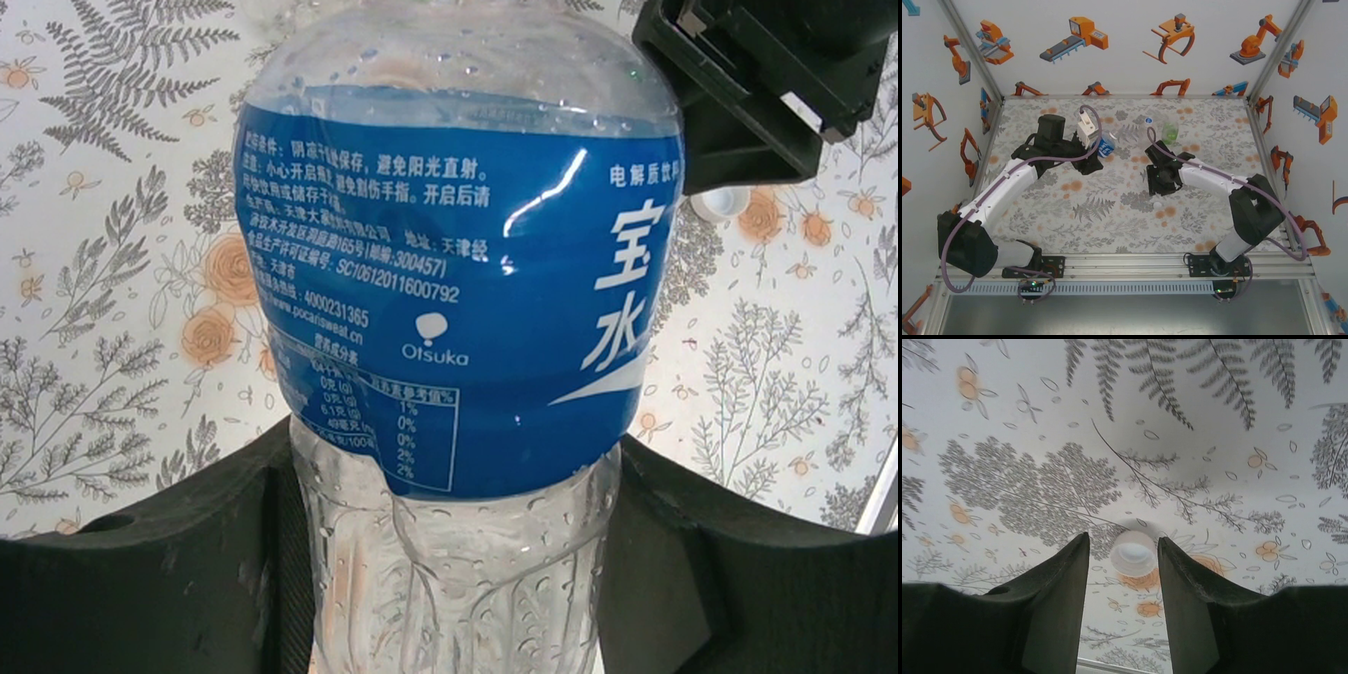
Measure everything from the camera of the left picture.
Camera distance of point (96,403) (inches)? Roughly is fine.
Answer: 12 inches.
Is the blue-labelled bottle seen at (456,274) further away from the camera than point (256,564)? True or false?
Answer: false
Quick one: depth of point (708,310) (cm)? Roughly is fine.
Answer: Somewhere near 35 centimetres.
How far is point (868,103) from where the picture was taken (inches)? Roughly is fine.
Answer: Close to 9 inches.
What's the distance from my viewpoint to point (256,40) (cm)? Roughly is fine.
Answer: Looks like 35 centimetres.
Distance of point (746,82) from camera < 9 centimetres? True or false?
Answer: false
